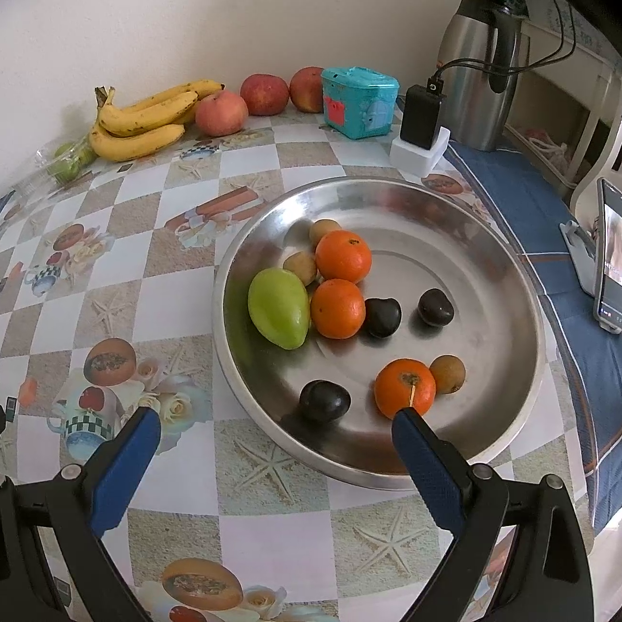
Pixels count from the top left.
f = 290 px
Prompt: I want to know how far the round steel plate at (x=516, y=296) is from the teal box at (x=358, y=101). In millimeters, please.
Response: approximately 268 millimeters

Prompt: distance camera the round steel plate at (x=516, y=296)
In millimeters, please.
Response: approximately 167 millimeters

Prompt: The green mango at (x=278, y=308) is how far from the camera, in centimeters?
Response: approximately 17.2 centimeters

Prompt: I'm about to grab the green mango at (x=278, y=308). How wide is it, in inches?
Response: approximately 1.5 inches

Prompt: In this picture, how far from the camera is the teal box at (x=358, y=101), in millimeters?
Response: approximately 256 millimeters

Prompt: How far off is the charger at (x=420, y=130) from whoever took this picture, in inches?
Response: approximately 9.0 inches

